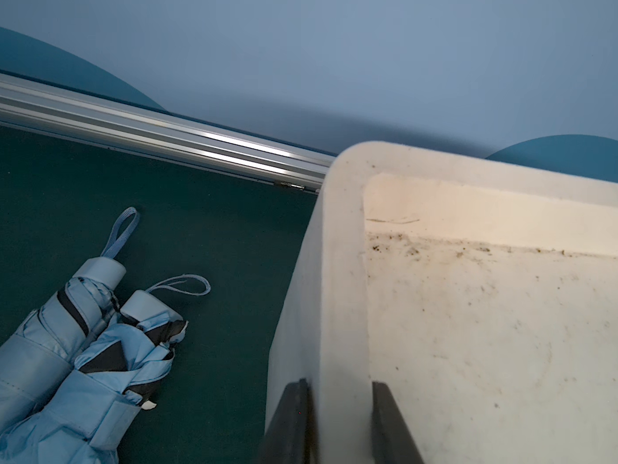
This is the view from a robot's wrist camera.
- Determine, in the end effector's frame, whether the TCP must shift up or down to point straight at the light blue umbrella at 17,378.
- Down
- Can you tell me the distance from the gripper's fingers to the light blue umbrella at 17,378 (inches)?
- Around 11 in
